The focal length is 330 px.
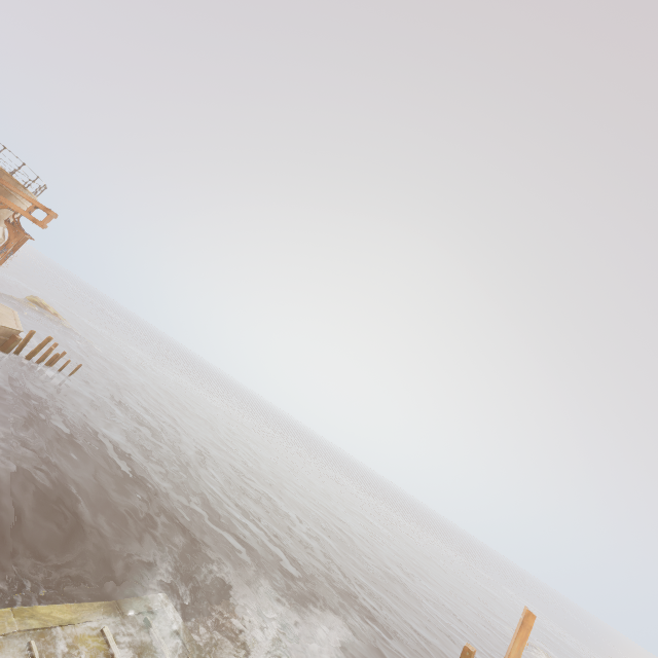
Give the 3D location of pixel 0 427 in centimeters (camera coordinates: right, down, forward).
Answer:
(-1422, 425, 1424)

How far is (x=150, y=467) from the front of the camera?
19953mm

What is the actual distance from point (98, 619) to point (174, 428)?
26268 mm

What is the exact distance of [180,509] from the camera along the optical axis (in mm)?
17266

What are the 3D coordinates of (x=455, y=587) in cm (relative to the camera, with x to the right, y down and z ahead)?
(1711, 3485, 4434)

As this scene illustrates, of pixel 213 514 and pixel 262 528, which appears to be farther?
pixel 262 528

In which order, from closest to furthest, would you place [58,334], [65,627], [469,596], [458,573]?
1. [65,627]
2. [58,334]
3. [469,596]
4. [458,573]

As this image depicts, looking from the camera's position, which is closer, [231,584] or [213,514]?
[231,584]

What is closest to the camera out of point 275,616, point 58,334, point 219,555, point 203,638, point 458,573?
point 203,638

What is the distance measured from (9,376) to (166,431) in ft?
40.3

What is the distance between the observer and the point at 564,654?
157 feet

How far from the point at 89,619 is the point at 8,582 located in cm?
262

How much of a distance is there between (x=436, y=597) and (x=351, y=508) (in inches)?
836

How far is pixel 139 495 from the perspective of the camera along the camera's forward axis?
632 inches

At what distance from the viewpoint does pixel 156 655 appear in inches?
309

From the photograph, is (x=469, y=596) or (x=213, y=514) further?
(x=469, y=596)

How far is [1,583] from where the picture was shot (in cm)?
808

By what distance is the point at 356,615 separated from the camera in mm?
18297

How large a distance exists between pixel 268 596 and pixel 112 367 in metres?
36.6

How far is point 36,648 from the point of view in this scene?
6.24m

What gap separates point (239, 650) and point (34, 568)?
6191 millimetres

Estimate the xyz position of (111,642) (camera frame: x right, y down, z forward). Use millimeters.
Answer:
(-4843, 6973, 7328)

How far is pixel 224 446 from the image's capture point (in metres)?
38.0
